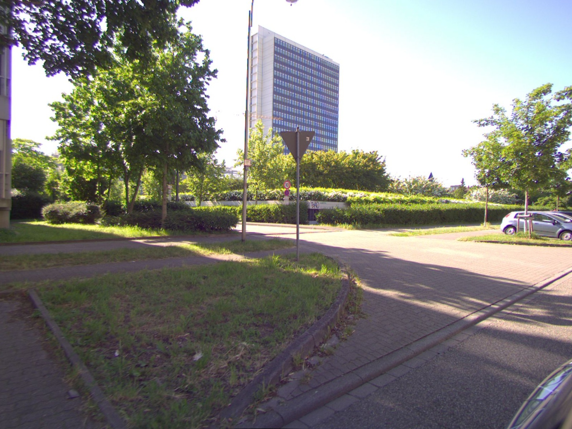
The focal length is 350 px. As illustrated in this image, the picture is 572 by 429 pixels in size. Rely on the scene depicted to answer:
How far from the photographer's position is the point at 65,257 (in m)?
7.39

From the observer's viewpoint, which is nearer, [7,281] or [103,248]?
[7,281]

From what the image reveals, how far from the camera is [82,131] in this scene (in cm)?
1630

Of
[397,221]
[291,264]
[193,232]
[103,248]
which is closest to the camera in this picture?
[291,264]

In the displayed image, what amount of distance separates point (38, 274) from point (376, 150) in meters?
45.7

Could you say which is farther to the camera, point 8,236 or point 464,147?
point 464,147

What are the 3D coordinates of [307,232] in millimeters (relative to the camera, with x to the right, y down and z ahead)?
(1042, 837, 17210)

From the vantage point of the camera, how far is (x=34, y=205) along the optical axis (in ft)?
75.3

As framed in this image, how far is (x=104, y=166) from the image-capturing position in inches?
770

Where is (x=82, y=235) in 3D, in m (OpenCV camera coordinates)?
(-6.39, 0.63, 10.80)

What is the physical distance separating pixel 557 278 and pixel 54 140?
897 inches

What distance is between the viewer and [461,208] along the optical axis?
105 feet

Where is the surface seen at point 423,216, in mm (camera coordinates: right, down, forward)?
(10284, 127, 27329)

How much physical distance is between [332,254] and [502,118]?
48.2 feet

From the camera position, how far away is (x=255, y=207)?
26.7 metres

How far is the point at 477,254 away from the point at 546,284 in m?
4.12

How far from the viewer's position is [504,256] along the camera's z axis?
11910 millimetres

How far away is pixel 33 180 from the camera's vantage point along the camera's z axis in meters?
24.8

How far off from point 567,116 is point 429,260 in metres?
12.1

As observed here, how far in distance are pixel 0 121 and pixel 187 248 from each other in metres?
9.98

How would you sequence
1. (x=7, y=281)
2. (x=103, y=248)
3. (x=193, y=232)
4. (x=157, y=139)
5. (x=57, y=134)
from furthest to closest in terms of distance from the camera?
(x=57, y=134) > (x=157, y=139) > (x=193, y=232) > (x=103, y=248) > (x=7, y=281)

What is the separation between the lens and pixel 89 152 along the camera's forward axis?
19044mm

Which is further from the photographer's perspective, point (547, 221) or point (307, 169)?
point (307, 169)
